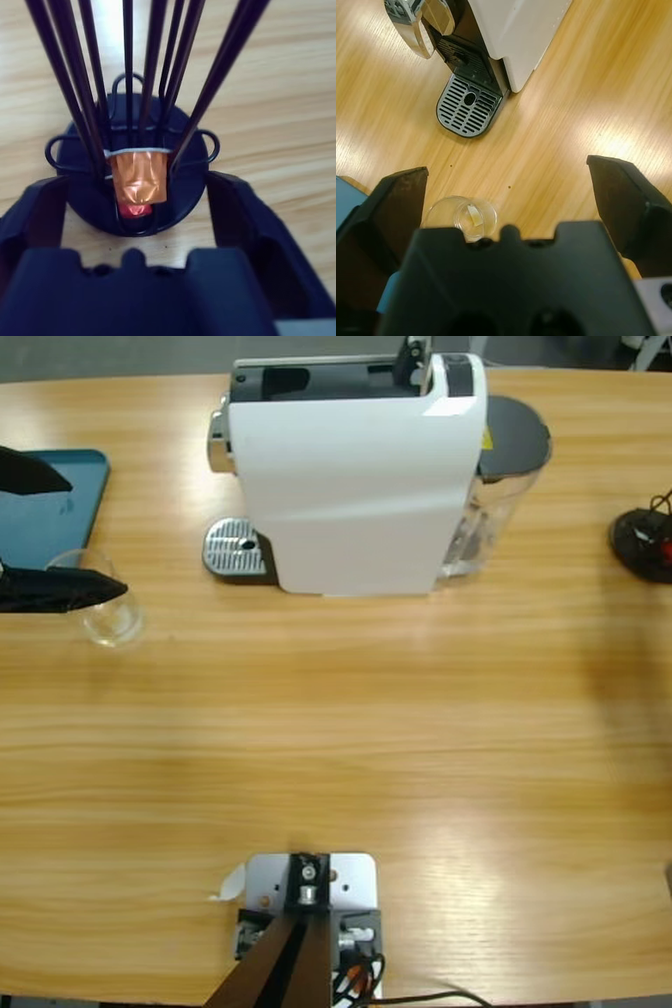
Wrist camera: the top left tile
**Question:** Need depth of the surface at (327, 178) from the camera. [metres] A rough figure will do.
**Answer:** 0.21

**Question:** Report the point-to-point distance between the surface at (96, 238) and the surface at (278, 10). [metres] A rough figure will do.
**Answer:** 0.27

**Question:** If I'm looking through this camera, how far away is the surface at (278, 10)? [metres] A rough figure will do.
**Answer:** 0.27

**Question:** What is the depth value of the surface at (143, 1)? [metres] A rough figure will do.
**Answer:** 0.25

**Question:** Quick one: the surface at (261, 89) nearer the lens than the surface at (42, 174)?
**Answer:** No

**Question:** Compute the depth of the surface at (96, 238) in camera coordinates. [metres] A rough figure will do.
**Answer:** 0.17

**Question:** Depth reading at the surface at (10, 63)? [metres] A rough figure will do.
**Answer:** 0.21

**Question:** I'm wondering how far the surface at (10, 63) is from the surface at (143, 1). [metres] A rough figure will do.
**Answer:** 0.13

